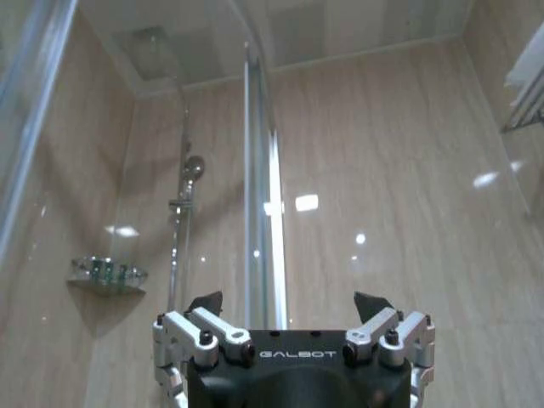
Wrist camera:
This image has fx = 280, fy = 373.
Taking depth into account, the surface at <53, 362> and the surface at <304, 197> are 117 centimetres apart.
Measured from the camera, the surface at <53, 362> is 107 centimetres away.
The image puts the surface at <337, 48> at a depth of 158 centimetres.
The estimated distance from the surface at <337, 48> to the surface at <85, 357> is 173 centimetres.
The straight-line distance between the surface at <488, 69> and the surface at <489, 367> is 107 centimetres.
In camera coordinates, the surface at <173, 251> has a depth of 137 centimetres.
